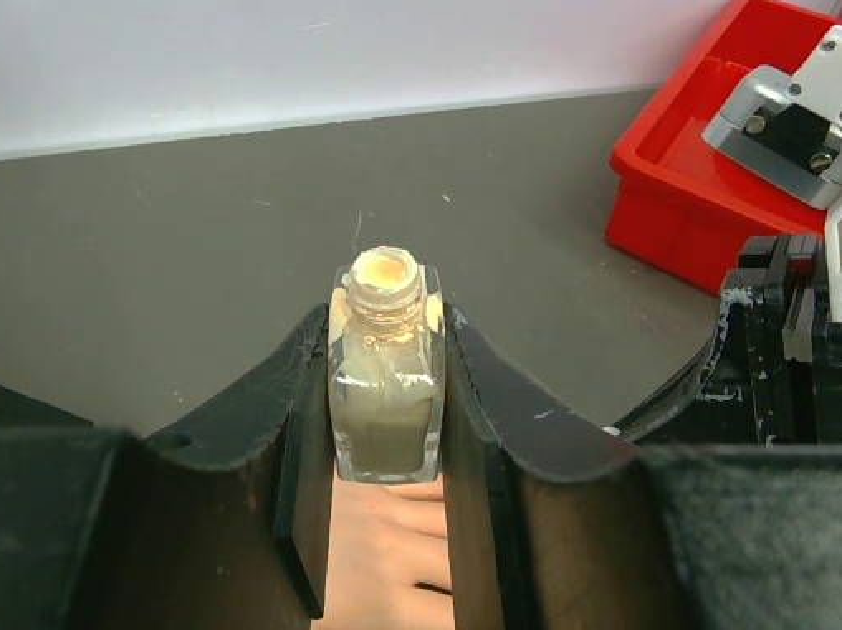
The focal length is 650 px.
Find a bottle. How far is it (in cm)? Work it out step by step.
Position in the image: (387, 315)
Edges: (330, 365), (444, 365)
Span in the image = 444 - 330 = 114 px
Real span ≈ 1.9 cm
Depth = focal length × real span / span in the image = 650 × 1.9 / 114 = 10.8 cm
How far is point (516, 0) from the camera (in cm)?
58.9
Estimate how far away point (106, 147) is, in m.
0.52
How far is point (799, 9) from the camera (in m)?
0.67
